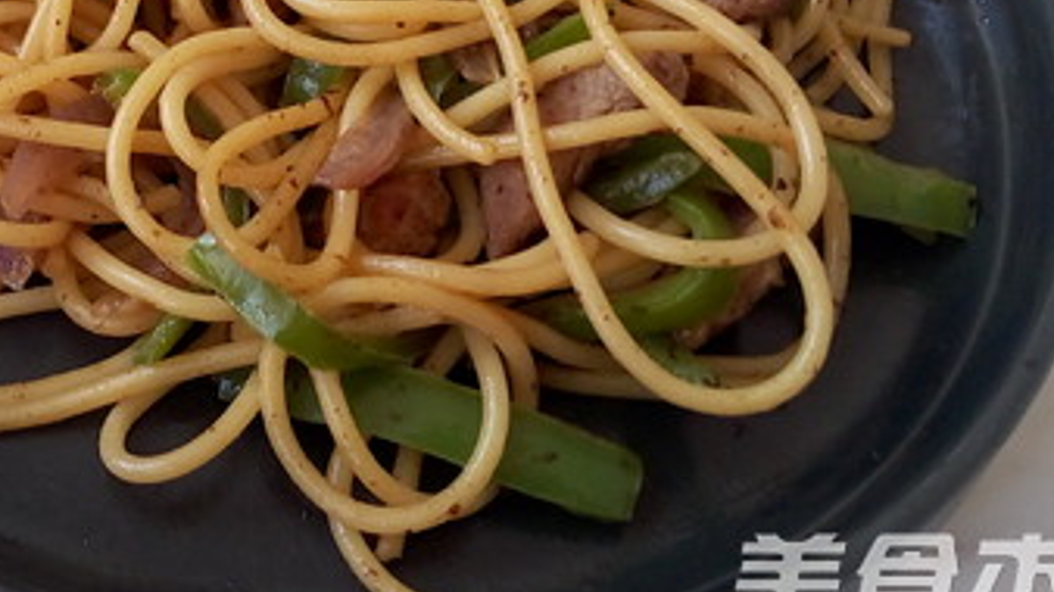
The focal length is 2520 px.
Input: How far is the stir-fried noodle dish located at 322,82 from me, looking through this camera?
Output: 37.5 centimetres.
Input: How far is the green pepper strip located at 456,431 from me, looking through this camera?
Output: 34.6 centimetres.
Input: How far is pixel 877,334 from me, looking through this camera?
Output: 36.2 centimetres.
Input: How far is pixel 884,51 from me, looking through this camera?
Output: 39.7 centimetres.
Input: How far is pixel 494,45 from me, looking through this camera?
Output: 37.7 centimetres.
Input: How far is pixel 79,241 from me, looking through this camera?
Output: 37.3 centimetres.
